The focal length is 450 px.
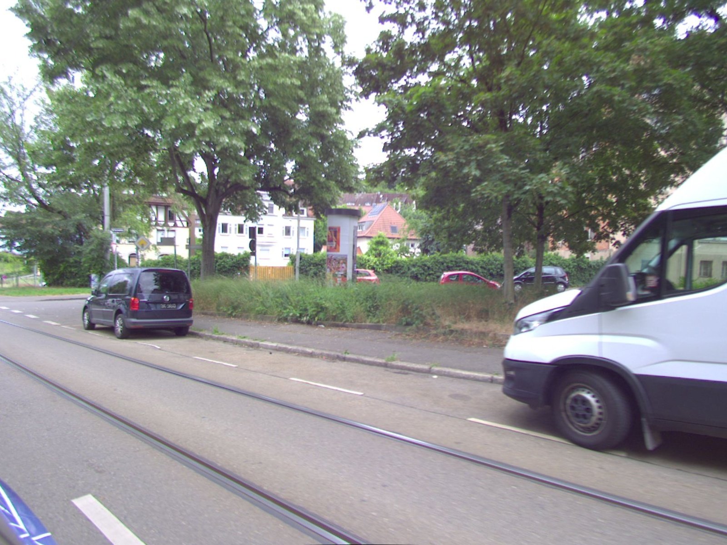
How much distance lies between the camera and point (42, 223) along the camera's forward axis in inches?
1301

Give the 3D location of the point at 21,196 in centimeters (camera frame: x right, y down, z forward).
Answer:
(-2468, -532, 3276)

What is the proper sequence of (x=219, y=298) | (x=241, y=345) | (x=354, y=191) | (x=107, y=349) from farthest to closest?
(x=354, y=191) > (x=219, y=298) > (x=241, y=345) > (x=107, y=349)

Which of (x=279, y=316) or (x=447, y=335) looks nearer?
(x=447, y=335)

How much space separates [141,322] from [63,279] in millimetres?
32334

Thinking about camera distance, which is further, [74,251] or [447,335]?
[74,251]

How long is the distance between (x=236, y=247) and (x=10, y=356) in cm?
5519

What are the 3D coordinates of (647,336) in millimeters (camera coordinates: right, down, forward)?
(2277, 495, 3625)

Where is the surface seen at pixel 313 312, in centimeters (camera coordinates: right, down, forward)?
(-140, 109, 1268)

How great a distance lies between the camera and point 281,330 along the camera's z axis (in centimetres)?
1227

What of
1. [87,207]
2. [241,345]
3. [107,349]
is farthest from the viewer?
[87,207]

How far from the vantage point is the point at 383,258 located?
33201mm

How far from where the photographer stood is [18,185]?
33.4 metres

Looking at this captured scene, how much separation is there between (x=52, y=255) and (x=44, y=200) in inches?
171

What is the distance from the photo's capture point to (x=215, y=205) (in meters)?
19.4

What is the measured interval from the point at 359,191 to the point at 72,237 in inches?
1159

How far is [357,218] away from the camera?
20.3m

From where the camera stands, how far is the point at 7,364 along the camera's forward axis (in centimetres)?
789

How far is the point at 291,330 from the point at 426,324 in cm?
388

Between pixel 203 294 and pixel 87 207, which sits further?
pixel 87 207

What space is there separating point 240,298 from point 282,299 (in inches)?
61.8

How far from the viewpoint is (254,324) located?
13869 mm

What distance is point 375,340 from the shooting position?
32.6 ft
